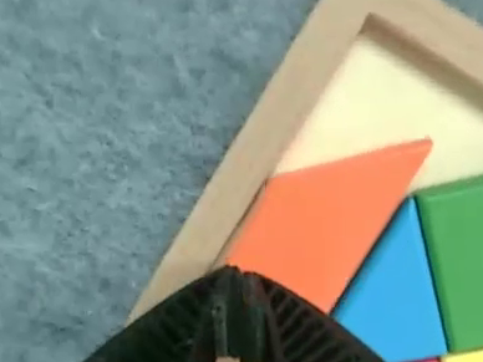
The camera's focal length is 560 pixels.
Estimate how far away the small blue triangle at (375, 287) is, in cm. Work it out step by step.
Actual size: about 1.9 cm
Edge pixels: (342, 295), (431, 276)
Size in pixels = sqrt((431 - 342)^2 + (295 - 276)^2) = 91 px
Distance = focal length * actual size / size in pixels = 560 * 1.9 / 91 = 11.7 cm
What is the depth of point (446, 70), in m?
0.118
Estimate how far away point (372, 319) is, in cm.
12.1
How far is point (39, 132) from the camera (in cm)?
13.0
